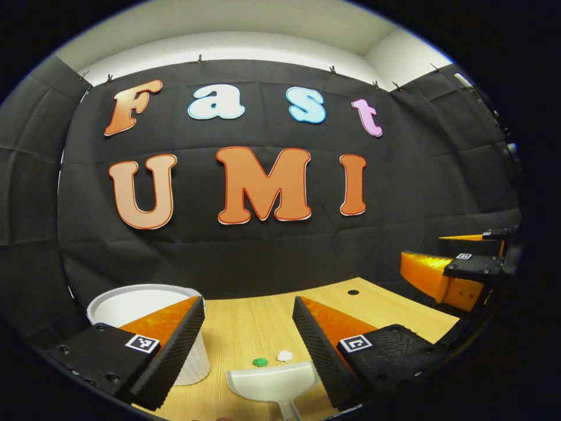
the spot at (182, 182) range from camera - 46 cm.
the spot at (234, 81) range from camera - 47 cm.
the spot at (247, 95) range from camera - 48 cm.
the spot at (108, 206) range from camera - 40 cm.
